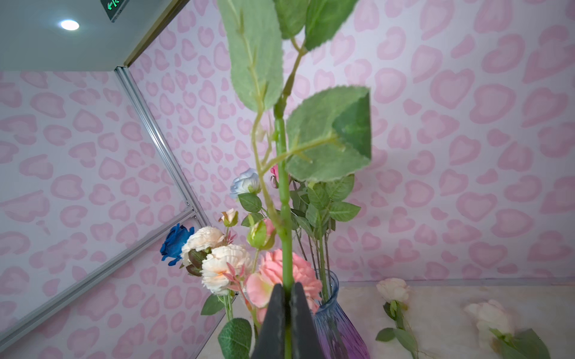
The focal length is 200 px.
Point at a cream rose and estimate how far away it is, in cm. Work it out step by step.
Pixel: (490, 314)
Edges: (477, 327), (508, 314)
Span in the image = sqrt((508 - 477)^2 + (327 - 314)^2) = 34 px
Real span: about 6.5 cm
Depth = focal length * real span / span in the image = 200 * 6.5 / 34 = 38.2 cm
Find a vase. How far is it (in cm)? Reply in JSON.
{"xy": [342, 343], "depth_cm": 40.9}
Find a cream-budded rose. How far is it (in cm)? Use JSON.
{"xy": [392, 287], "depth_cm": 52.9}
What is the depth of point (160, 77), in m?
0.713
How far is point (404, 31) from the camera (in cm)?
42.3
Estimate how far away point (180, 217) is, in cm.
78.8
